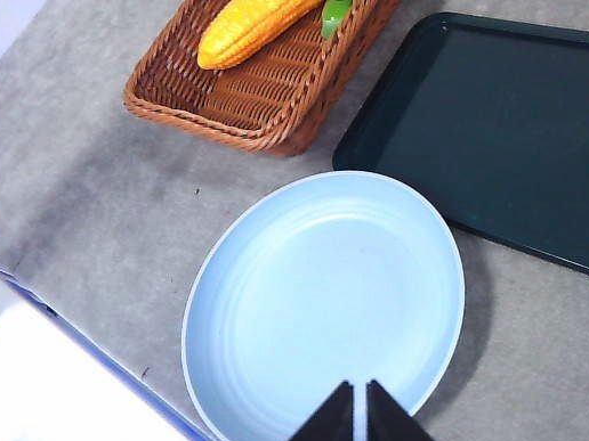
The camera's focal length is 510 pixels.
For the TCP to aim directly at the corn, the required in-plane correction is 87 millimetres left and 109 millimetres up.
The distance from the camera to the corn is 448 millimetres.
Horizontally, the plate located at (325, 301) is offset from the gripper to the left.
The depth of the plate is 354 millimetres.
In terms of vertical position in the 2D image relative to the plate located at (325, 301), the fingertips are further down.
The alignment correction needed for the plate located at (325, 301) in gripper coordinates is 22 millimetres left and 75 millimetres down.
